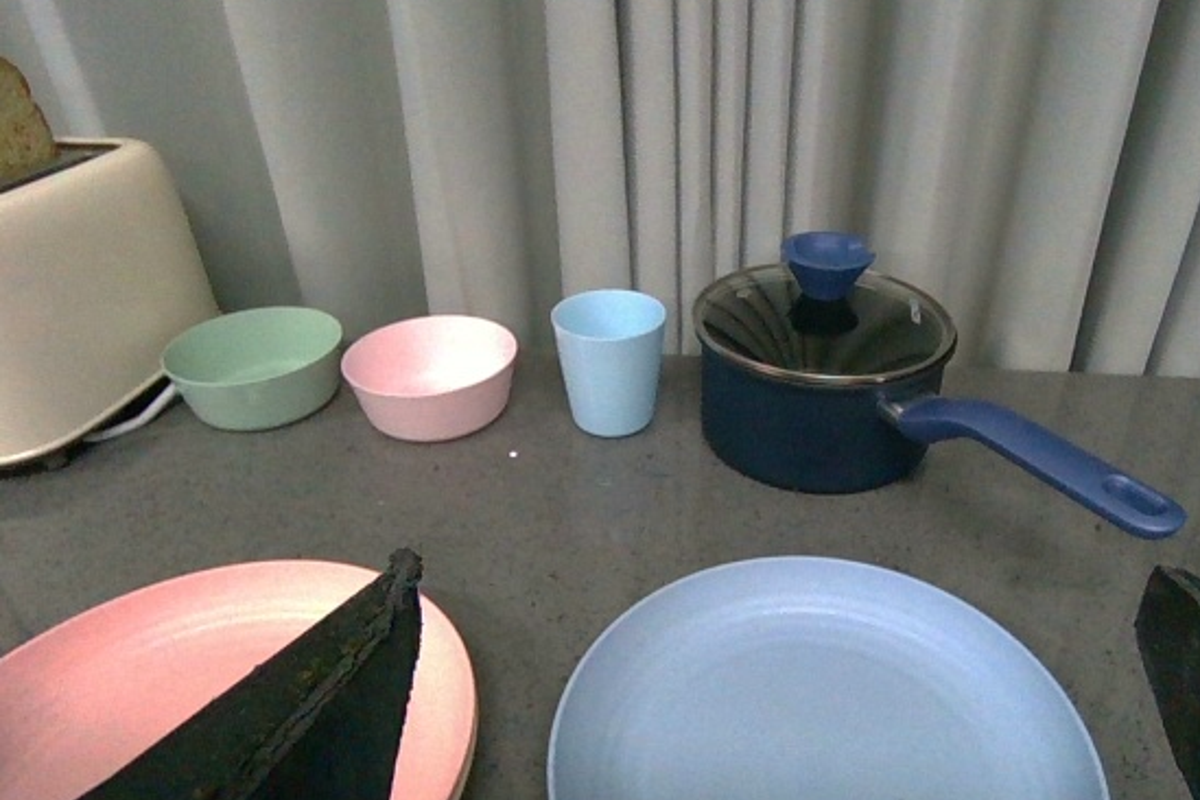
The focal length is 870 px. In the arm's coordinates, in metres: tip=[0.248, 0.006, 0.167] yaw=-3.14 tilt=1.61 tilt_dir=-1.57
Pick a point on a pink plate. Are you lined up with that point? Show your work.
Pink plate: pixel (103, 683)
Spot straight below the gripper: below the picture
Gap right in the picture ≈ -0.288 m
Gap up in the picture ≈ 0.209 m
Picture right, in the arm's axes = (cos(yaw), sin(yaw)) = (cos(-3.14), sin(-3.14)) = (-1.000, -0.002)
Picture up, in the arm's axes = (-sin(yaw), cos(yaw)) = (0.002, -1.000)
Move = gap right * picture right + gap up * picture up = -0.288 * (-1.000, -0.002) + 0.209 * (0.002, -1.000) = (0.288, -0.208) m
Goal = tip + move = (0.248, 0.006) + (0.288, -0.208) = (0.536, -0.202) m
Distance to move = sqrt(0.288^2 + (-0.208)^2) = 0.355 m
Lined up (within 0.02 m)? 0.355 >= 0.02, so no
